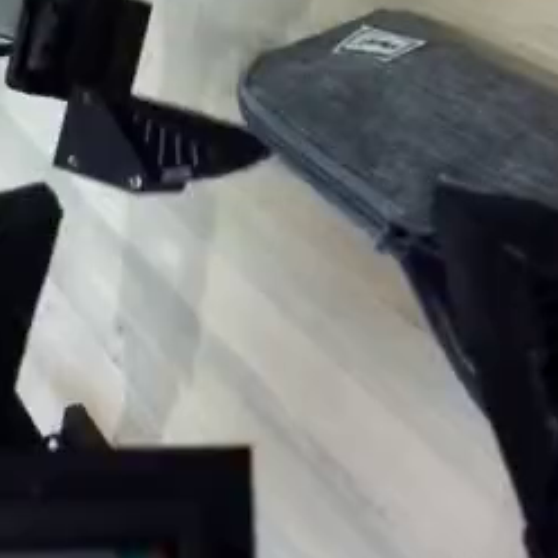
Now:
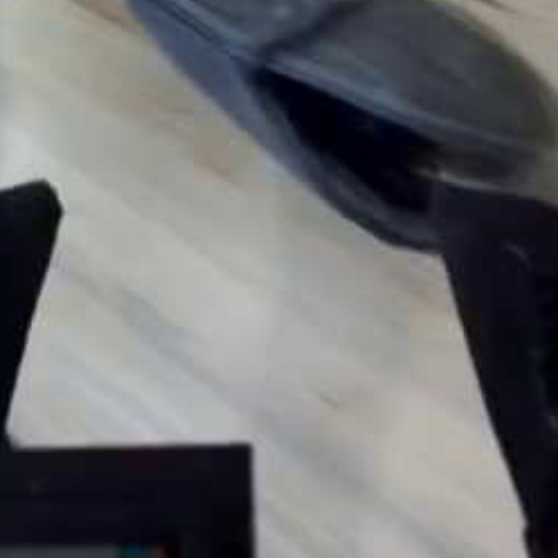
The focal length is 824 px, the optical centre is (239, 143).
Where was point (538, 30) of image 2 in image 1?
out of view
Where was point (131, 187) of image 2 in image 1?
[327, 331]
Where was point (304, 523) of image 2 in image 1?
out of view
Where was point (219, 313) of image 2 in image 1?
[416, 491]
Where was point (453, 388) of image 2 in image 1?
out of view
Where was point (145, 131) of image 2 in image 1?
[342, 270]
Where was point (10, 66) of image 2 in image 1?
[218, 192]
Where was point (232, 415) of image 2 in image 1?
out of view
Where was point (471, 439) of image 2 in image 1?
out of view
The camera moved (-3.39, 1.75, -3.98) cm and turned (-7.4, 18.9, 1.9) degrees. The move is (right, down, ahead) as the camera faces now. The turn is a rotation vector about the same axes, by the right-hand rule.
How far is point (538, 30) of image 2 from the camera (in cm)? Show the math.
Same point in image 1: out of view, so can't triangulate
Estimated depth ≈ 33.8 cm
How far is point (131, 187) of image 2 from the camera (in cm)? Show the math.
Same point in image 1: (327, 331)
Lens distortion: small
With the camera's turn undone = (327, 331) rotated by (7.4, -18.9, -1.9) degrees = (57, 225)
Disparity in x = 57 - 131 = -74 px
Pixels from centre = 57 - 239 = -182 px
Depth = (focal length · move right - pixels from centre · move ahead) / disparity = (824 · (-3.39) - (-182) · (-3.98)) / (-74) = (-2793.36 - 724.36) / (-74) = -3517.72 / (-74) = 47.5 cm
